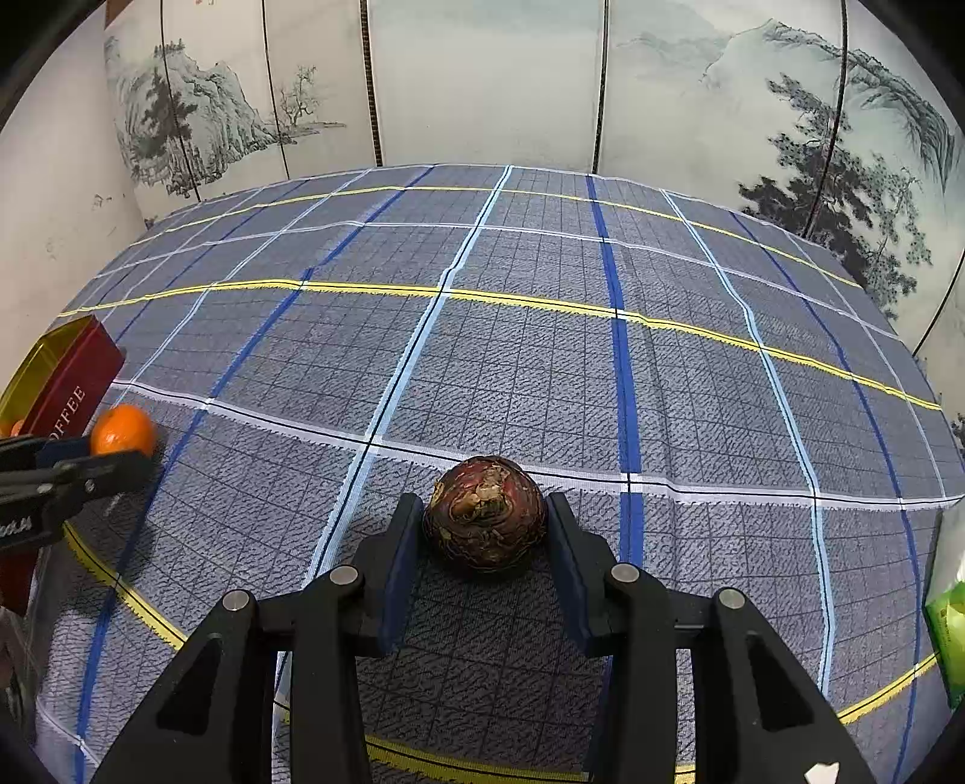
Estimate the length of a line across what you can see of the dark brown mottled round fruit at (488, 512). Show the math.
Real span ≈ 3.7 cm
Edge pixels: (467, 573), (507, 459)
Span in the image = √((507 − 467)² + (573 − 459)²) = 121 px
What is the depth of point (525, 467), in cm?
13.8
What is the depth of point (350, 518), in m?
0.125
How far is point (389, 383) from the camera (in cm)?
16.7
